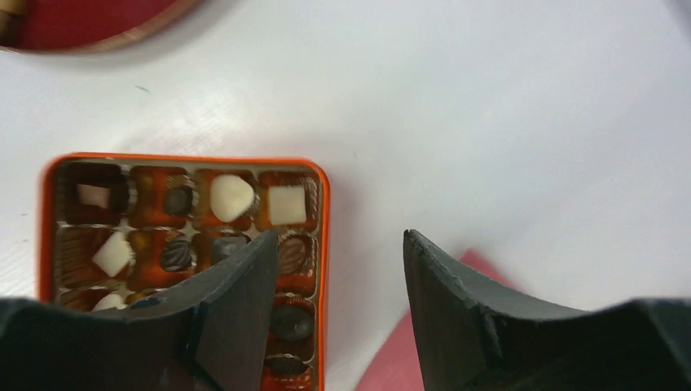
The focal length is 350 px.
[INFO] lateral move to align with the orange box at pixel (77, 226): 17.7 centimeters left.
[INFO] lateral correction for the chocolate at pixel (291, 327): Left.
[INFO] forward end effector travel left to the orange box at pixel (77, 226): 5.1 centimeters.
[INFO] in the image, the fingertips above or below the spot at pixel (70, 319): Above.
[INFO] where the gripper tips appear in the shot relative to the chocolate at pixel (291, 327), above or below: Above.
